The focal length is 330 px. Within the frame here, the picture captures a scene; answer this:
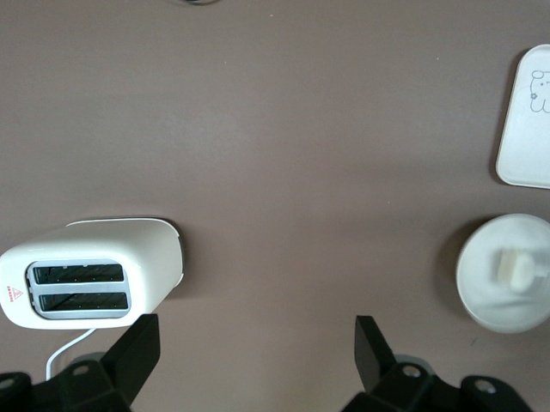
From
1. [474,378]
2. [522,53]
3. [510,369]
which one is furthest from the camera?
[510,369]

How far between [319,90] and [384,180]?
18.8cm

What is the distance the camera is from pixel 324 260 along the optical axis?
0.601 meters

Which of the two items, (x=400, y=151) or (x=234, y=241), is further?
(x=234, y=241)

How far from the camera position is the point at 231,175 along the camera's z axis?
0.580 m

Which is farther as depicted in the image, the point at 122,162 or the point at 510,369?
the point at 510,369

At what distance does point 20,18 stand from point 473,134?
775mm

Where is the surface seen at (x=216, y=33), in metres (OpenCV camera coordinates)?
(-0.101, -0.289, 0.540)

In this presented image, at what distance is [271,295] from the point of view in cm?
61.7

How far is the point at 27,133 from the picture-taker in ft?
1.906

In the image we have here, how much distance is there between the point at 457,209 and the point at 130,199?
0.578 metres

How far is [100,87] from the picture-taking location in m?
0.562

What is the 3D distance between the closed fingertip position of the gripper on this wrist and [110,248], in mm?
360

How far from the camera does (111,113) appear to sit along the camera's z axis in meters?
0.570

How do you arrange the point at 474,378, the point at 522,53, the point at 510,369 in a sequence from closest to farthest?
1. the point at 474,378
2. the point at 522,53
3. the point at 510,369

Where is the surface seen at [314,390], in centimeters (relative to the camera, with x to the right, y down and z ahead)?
(7.1, 35.4, 64.8)

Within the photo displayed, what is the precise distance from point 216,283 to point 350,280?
0.246m

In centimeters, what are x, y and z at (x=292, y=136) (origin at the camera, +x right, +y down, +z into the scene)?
(2.5, -12.3, 56.5)

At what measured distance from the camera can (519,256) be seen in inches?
22.76

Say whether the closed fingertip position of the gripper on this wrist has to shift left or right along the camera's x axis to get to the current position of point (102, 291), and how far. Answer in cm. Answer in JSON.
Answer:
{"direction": "left", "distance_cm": 24.0}

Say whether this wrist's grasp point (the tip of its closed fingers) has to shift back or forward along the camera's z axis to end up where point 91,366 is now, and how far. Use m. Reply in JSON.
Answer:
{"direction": "back", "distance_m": 0.057}

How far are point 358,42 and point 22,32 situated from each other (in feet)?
1.824

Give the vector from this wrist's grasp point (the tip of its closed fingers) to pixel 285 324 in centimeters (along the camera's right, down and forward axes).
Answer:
(2.5, 15.3, 46.1)

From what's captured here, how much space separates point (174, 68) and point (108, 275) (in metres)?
0.348

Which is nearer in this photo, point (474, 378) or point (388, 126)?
point (474, 378)

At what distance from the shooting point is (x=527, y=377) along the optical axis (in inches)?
24.60

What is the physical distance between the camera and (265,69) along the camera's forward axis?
547 millimetres
